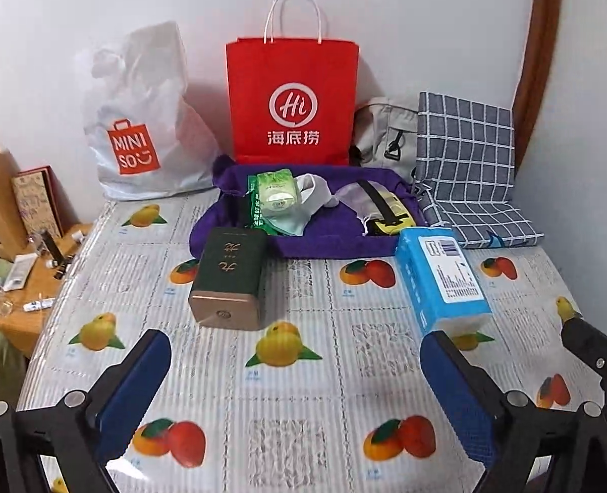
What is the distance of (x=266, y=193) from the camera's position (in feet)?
1.500

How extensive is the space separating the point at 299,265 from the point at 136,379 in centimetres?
37.2

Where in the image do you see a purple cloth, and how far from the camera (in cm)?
(330, 242), 43.9 cm

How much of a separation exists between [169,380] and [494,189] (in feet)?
2.256

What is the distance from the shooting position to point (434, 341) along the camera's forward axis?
0.101 metres

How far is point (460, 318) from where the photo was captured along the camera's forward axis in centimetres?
33.2

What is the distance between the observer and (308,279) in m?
0.431

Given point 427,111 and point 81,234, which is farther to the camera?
point 81,234

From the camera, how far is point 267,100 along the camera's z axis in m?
0.500

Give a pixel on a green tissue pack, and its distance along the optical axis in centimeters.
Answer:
(276,196), 45.1 centimeters

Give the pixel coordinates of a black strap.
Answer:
(384, 210)

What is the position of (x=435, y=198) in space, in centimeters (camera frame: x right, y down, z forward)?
(25.9, -9.5, 56.6)

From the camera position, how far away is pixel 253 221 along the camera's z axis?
480 millimetres

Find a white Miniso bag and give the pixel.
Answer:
(139,122)

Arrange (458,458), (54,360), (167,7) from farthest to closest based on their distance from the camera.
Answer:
(167,7) > (54,360) > (458,458)

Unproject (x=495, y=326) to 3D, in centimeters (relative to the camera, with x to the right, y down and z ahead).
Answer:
(28.2, 11.7, 38.1)

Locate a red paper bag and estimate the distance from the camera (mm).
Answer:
(293,96), 498 mm

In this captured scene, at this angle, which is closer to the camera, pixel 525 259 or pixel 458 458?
pixel 458 458

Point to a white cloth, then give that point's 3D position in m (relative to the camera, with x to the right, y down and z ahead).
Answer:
(315, 193), at (0.020, -0.085, 0.497)

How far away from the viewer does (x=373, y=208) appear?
1.595 feet

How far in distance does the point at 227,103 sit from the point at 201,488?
0.666 meters

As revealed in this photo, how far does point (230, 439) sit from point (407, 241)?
334mm

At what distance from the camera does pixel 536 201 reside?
2.122ft
